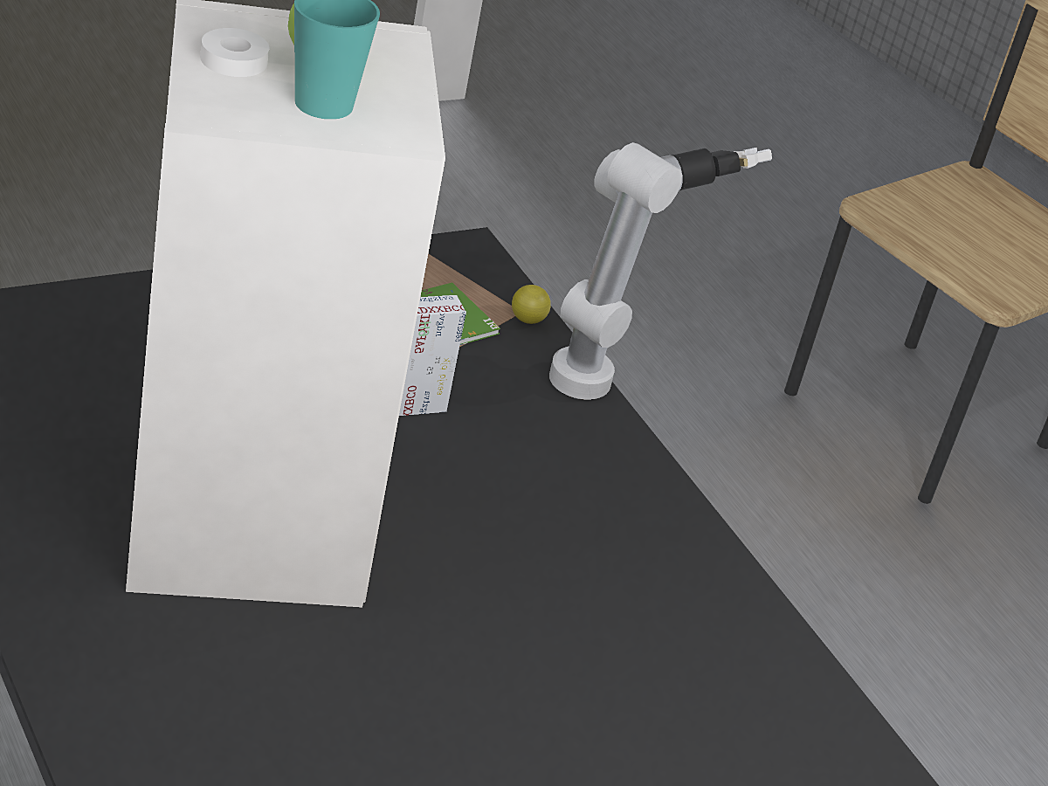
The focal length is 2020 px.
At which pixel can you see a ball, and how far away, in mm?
(531,304), 2907 mm

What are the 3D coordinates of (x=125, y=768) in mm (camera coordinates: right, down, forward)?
(-424, 400, 2150)

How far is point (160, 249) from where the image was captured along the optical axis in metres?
2.077

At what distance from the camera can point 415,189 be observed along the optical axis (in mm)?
2062

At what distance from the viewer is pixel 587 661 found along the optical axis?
7.897ft

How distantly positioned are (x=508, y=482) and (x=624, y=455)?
0.184 meters

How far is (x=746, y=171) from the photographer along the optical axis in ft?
16.062

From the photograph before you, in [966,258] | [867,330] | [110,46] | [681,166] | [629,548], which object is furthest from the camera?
[110,46]

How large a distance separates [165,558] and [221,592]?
83 mm

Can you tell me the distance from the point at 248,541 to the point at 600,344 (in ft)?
2.122

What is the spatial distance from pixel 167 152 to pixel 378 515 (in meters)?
0.529

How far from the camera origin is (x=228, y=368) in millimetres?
2178

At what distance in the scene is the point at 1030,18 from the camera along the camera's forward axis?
12.886 ft

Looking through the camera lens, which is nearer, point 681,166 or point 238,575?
point 238,575

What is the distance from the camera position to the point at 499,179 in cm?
465.8

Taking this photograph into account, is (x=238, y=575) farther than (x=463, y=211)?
No

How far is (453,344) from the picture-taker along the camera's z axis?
2.672m

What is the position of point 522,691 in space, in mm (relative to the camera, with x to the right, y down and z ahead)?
(-2, 346, 2348)
